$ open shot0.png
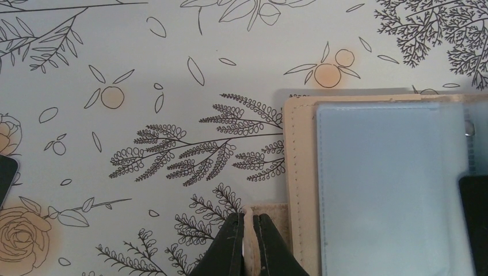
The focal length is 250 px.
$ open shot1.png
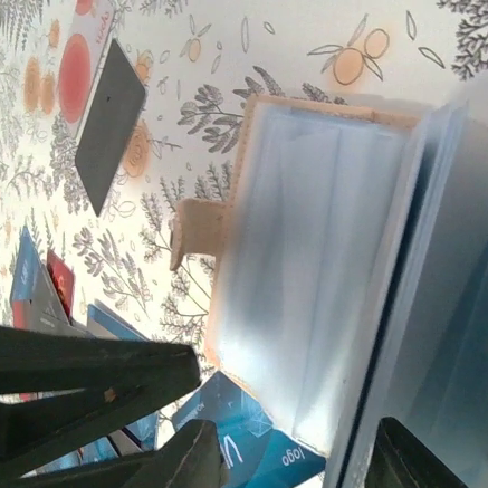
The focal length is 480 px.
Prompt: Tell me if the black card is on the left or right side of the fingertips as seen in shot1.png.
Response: left

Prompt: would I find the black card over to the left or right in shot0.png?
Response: right

